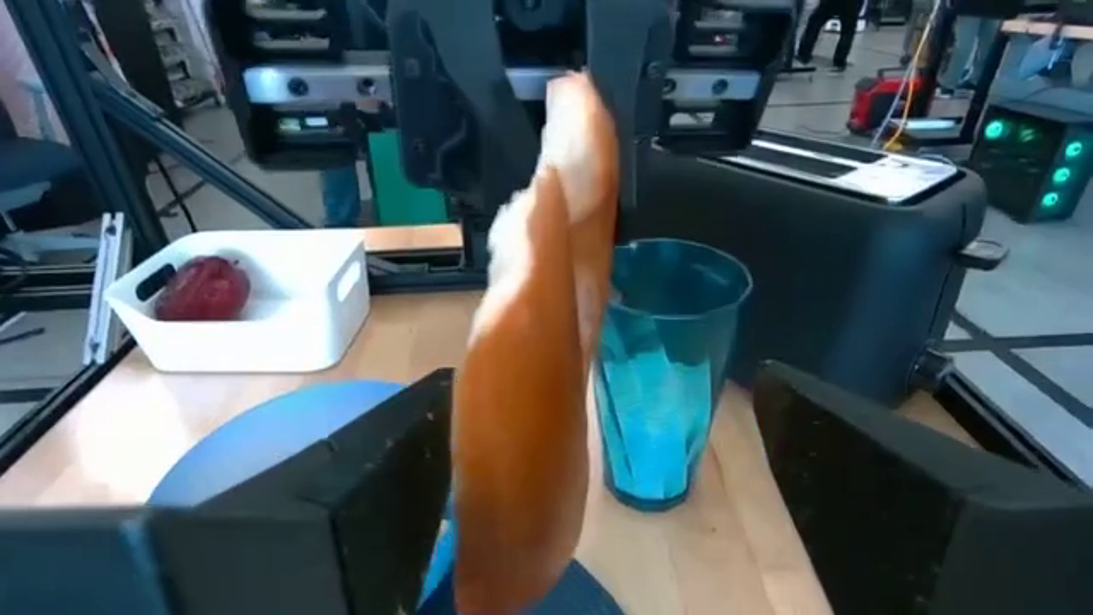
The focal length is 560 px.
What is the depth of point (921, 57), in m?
3.528
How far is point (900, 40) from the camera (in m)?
4.562
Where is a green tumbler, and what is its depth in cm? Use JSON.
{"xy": [666, 376], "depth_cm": 29.2}
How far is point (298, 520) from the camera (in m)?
0.055
